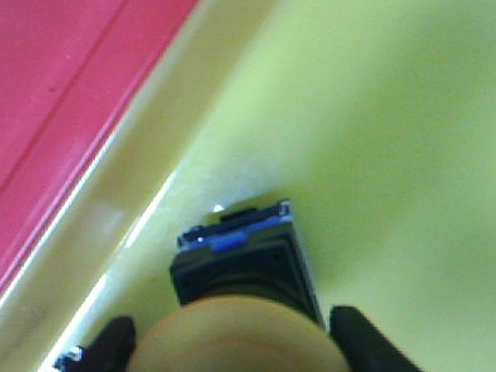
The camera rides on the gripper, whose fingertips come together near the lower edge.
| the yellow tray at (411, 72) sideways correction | 4.8 cm right |
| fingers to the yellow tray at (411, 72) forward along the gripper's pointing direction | 7.6 cm |
